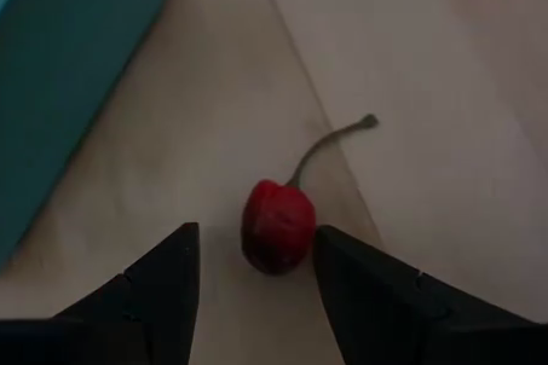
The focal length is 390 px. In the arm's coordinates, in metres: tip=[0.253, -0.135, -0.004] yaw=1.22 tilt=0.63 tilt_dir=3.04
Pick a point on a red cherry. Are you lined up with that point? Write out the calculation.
Red cherry: at (276, 224)
Spot straight below the gripper: (258, 245)
Gap right in the picture ≈ 0.006 m
Gap up in the picture ≈ 0.004 m
Picture right, in the arm's axes = (cos(yaw), sin(yaw)) = (cos(1.22), sin(1.22)) = (0.344, 0.939)
Picture up, in the arm's axes = (-sin(yaw), cos(yaw)) = (-0.939, 0.344)
Move = gap right · picture right + gap up · picture up = 0.006 · (0.344, 0.939) + 0.004 · (-0.939, 0.344) = (-0.002, 0.007) m
New position = tip + move = (0.253, -0.135) + (-0.002, 0.007) = (0.251, -0.128) m
Length of the move = √((-0.002)² + 0.007²) = 0.007 m
Lined up (within 0.02 m)? 0.007 < 0.02, so yes
